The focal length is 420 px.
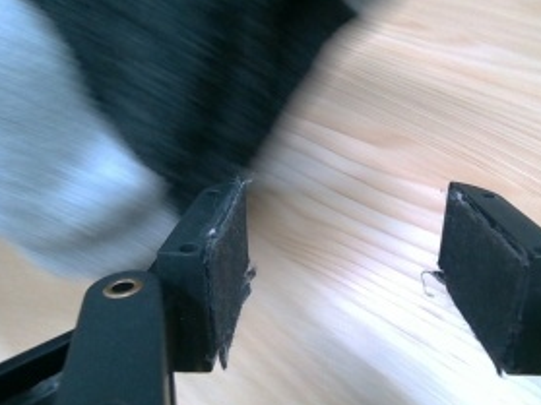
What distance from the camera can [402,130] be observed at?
0.658 feet

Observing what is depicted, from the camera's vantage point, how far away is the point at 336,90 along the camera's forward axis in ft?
0.745

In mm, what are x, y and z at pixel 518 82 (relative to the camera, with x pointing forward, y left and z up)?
(213, -133, 65)

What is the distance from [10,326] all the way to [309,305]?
11.1cm

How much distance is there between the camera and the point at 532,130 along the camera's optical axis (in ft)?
0.622

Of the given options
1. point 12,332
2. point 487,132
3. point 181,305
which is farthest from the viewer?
point 487,132

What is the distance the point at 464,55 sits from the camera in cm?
23.4

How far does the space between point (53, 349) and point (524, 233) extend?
83mm

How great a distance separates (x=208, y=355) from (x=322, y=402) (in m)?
0.071

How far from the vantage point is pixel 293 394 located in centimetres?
13.4

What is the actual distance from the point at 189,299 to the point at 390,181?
0.130m

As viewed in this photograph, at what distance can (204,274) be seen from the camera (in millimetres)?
73

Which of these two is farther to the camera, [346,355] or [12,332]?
[12,332]

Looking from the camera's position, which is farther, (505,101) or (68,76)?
(505,101)

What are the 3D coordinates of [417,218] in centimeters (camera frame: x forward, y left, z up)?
(16.8, -6.1, -0.6)

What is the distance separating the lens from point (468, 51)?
235 mm

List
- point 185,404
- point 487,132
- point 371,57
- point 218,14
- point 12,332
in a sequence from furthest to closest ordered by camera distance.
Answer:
1. point 371,57
2. point 487,132
3. point 12,332
4. point 185,404
5. point 218,14

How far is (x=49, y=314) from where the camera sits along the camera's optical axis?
0.166 metres

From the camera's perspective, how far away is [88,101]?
121 millimetres

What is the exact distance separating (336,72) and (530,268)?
0.626 feet

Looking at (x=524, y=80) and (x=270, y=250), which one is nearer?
(x=270, y=250)

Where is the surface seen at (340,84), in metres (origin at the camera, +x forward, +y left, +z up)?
(0.230, -0.039, 0.066)

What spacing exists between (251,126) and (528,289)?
0.091 metres
